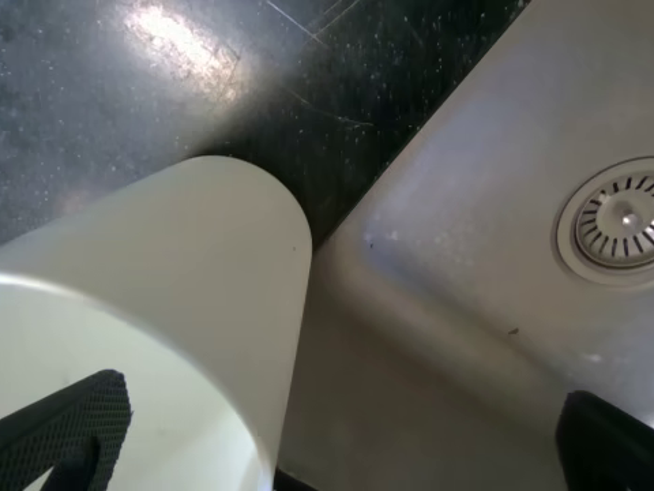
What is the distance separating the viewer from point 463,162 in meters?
0.306

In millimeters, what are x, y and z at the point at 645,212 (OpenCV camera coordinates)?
(226, -24, 307)

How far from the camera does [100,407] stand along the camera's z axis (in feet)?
0.291

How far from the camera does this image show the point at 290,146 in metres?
0.141

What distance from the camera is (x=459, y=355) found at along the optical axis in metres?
0.378

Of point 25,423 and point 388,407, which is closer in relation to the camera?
point 25,423

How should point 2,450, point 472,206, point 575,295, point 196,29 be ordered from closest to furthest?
point 2,450 → point 196,29 → point 472,206 → point 575,295

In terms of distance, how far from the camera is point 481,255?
13.46 inches

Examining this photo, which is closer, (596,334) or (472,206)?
(472,206)

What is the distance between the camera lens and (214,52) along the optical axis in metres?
0.130

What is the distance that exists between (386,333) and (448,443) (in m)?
0.096

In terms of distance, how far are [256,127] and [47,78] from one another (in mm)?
67

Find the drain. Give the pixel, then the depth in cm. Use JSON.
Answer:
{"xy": [639, 217], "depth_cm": 31.0}

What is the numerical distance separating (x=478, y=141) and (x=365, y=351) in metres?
0.176

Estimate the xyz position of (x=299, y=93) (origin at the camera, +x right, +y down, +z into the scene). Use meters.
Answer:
(-0.008, -0.045, 0.132)

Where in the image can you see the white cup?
[181, 273]

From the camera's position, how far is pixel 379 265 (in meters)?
0.357

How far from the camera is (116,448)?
97 mm

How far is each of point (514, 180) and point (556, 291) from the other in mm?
106
